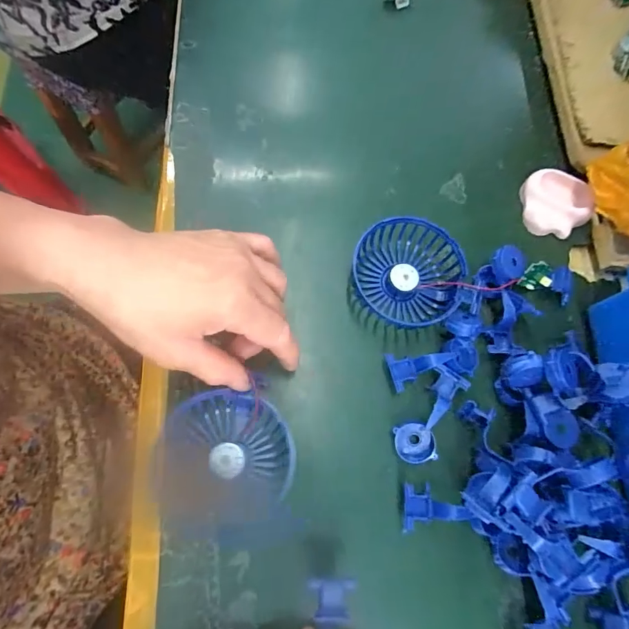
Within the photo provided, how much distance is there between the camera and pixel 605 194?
13.32 inches

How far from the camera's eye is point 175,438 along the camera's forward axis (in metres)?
0.294

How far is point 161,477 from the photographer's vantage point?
289 millimetres

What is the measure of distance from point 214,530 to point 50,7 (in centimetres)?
77.4

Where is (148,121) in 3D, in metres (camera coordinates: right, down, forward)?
(-0.415, -0.484, 1.031)

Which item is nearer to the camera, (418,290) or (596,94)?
(418,290)

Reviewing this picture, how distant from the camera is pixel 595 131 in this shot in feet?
1.233

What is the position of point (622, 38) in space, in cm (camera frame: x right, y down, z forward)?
(30.6, -27.3, 40.9)

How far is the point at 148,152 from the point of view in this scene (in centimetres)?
108.7

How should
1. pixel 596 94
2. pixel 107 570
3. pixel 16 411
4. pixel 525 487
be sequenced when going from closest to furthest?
pixel 525 487
pixel 16 411
pixel 107 570
pixel 596 94

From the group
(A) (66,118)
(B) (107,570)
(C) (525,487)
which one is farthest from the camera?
(A) (66,118)

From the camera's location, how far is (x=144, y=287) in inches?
8.68

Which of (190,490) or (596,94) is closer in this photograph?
(190,490)

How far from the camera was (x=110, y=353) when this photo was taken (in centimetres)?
41.1

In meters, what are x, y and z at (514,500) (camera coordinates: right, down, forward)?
(0.123, 0.114, 0.254)

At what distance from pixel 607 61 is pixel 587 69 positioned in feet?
0.081

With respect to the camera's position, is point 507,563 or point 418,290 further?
point 418,290

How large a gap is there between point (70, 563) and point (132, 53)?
28.36 inches

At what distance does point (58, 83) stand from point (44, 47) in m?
0.094

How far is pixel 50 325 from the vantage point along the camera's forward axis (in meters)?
0.404

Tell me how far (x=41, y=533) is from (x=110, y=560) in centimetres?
7.6

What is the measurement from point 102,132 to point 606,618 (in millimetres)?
1234

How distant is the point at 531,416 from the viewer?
0.300 m
